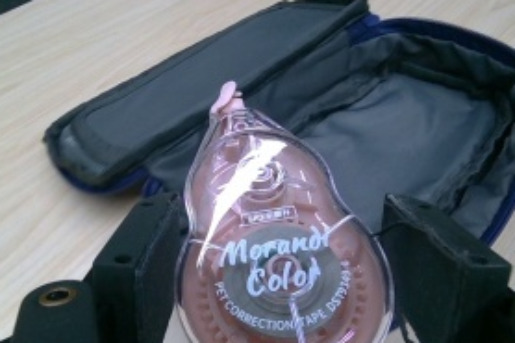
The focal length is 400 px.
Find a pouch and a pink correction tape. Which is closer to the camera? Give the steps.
Pouch: pixel (402, 93), depth ≈ 26.7 cm
Pink correction tape: pixel (284, 288), depth ≈ 8.7 cm
Comparison: 8.7 < 26.7
Closer to the camera: pink correction tape
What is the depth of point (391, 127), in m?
0.250
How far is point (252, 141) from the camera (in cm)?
11.3
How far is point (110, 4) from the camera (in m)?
0.377
